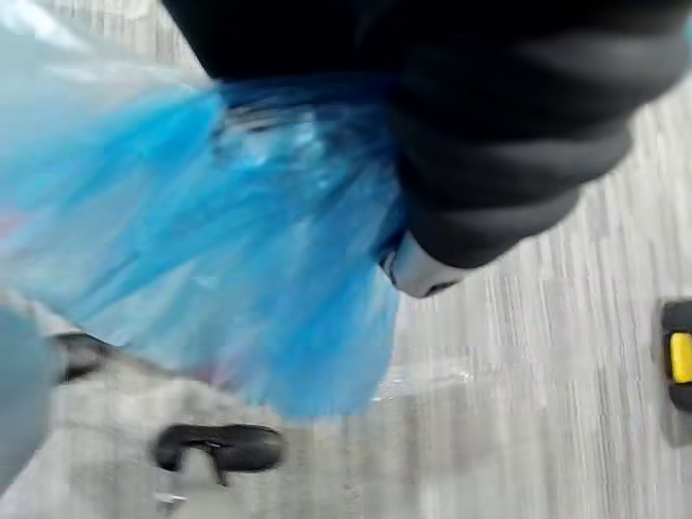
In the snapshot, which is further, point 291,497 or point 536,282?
point 536,282

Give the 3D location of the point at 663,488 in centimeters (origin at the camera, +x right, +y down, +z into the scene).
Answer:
(91.1, 65.2, 94.3)

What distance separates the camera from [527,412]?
2.535 feet

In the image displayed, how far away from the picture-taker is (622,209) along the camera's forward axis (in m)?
1.044

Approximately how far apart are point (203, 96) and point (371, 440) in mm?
662

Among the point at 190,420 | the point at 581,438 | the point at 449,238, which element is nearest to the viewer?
the point at 449,238

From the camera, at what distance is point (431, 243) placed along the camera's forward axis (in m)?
0.073

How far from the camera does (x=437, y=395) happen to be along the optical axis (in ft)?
2.254

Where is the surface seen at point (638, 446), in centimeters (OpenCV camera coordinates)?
(80.5, 50.7, 91.8)

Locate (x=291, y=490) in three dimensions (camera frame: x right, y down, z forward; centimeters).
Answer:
(-11.0, 38.3, 56.1)

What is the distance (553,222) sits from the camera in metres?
0.064

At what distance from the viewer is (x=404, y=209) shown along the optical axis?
8.6 centimetres

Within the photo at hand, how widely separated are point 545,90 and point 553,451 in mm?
995

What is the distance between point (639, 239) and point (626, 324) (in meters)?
0.301

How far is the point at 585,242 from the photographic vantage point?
0.942 meters

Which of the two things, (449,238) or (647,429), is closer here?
(449,238)

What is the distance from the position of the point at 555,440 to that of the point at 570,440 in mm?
55

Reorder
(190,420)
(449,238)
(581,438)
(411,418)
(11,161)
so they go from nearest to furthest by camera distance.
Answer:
(449,238) → (11,161) → (190,420) → (411,418) → (581,438)

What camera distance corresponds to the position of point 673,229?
115.5 cm

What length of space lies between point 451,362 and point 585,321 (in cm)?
46.4

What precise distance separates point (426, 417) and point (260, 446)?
0.332 m

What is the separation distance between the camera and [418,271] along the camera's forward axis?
0.086 metres

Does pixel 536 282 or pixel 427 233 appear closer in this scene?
pixel 427 233
